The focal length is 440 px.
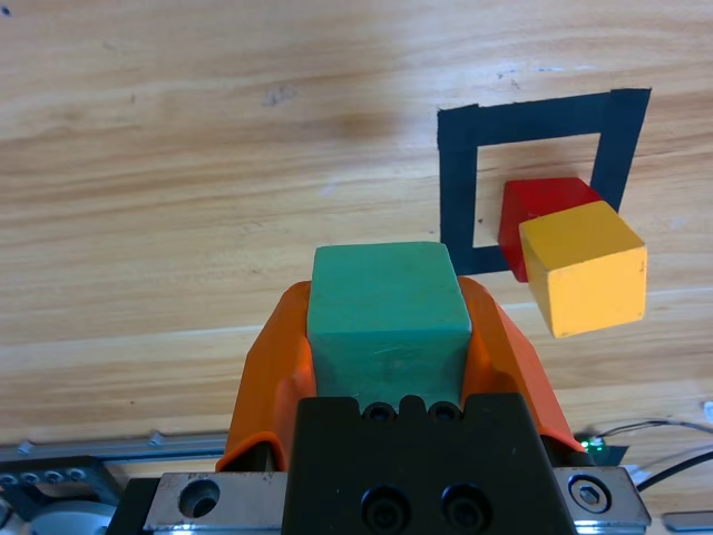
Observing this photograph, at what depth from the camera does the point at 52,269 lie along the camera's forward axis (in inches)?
10.64

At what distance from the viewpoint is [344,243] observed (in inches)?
10.21

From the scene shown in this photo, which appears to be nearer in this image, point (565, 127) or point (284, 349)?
point (284, 349)

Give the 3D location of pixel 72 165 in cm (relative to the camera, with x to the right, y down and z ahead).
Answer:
(-15.1, -5.6, 23.1)

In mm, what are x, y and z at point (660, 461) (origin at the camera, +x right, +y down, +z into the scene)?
(278, 174, 395)

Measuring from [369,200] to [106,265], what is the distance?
0.17m

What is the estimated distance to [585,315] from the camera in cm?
18.7

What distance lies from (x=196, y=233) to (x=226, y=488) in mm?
204

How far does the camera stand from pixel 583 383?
13.08 inches

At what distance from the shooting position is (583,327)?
191mm

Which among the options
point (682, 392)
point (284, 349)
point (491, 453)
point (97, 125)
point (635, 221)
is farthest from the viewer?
point (682, 392)

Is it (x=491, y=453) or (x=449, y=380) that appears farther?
(x=449, y=380)

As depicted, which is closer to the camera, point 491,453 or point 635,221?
point 491,453

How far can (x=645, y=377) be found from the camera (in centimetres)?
32.8

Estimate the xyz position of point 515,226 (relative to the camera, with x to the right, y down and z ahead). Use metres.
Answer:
(0.082, -0.023, 0.225)

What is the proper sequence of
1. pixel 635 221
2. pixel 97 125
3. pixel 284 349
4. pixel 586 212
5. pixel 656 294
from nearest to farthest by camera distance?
pixel 284 349
pixel 586 212
pixel 97 125
pixel 635 221
pixel 656 294

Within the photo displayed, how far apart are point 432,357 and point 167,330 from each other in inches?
9.51

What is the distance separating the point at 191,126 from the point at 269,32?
0.06 meters

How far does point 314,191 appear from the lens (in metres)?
0.24

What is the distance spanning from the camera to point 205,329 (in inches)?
11.79

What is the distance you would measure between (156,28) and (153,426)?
0.993 ft

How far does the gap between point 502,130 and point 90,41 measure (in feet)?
0.65

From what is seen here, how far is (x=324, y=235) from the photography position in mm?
256
